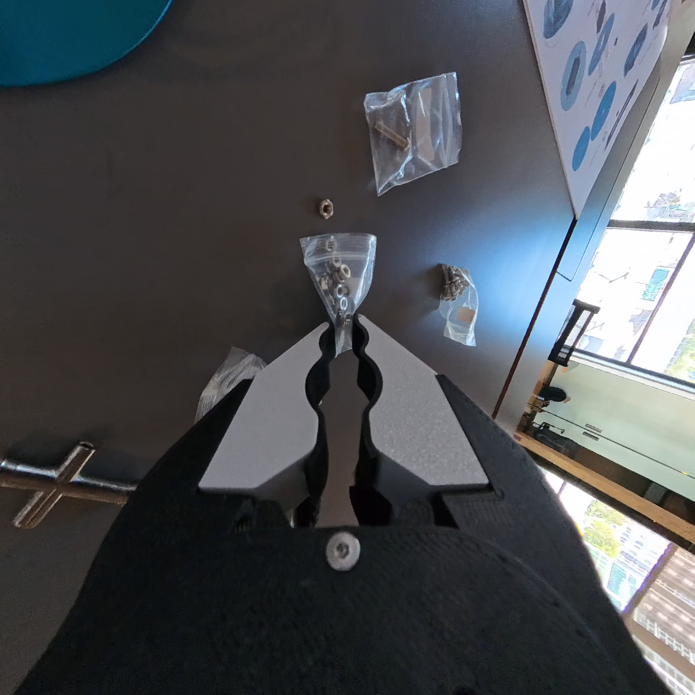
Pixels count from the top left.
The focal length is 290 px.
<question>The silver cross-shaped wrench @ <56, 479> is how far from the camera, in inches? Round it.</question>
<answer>It's roughly 4 inches from the lens.</answer>
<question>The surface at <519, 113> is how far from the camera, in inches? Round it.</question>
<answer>It's roughly 8 inches from the lens.</answer>
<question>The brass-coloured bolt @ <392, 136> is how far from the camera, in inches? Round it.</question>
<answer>It's roughly 5 inches from the lens.</answer>
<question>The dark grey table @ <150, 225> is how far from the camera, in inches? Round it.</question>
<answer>It's roughly 4 inches from the lens.</answer>
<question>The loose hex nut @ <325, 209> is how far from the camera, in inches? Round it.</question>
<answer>It's roughly 5 inches from the lens.</answer>
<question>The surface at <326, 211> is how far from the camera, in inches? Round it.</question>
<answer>It's roughly 5 inches from the lens.</answer>
